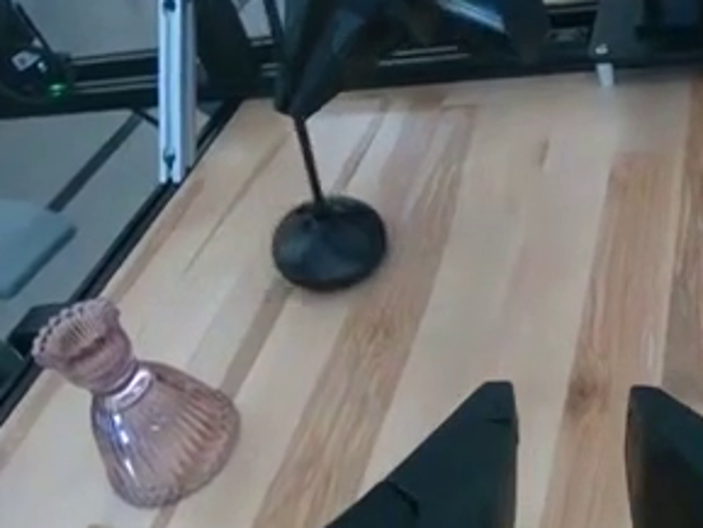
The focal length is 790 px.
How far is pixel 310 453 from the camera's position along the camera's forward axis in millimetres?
381

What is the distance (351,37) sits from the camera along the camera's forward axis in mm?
386

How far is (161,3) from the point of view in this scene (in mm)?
613

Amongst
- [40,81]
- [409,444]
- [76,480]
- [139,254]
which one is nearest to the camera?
[409,444]

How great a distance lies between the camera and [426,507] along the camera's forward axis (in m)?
0.069

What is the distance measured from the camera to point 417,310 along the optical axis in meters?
0.426

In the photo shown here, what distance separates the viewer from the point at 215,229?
0.546 metres

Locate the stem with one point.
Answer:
(310,159)

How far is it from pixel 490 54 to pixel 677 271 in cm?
25.1

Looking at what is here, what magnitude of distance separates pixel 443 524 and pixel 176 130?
1.872 ft

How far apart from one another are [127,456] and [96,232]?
0.791 ft

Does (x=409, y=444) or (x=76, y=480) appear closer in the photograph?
(x=409, y=444)

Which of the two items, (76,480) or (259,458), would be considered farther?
(76,480)

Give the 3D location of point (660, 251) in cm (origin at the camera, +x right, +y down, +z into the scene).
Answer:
(16.1, -0.7, 39.4)

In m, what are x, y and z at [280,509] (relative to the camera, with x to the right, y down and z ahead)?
(-0.030, 0.110, 0.364)

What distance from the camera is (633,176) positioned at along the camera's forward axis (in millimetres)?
442

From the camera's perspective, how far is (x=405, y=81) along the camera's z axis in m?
0.605

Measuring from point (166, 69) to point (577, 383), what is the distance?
400 millimetres
